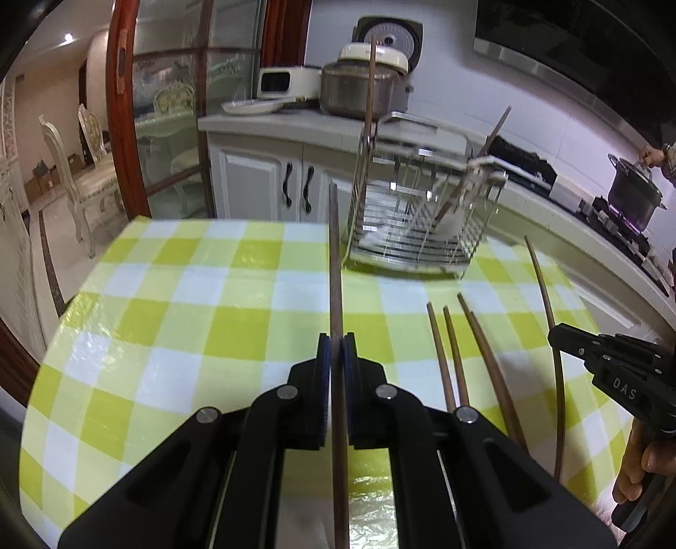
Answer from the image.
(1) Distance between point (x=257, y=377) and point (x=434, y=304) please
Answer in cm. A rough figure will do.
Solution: 20 centimeters
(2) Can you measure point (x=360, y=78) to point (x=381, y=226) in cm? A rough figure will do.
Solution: 57 centimeters
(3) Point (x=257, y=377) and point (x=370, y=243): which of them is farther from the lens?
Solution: point (x=370, y=243)
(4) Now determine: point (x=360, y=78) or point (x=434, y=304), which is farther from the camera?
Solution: point (x=360, y=78)
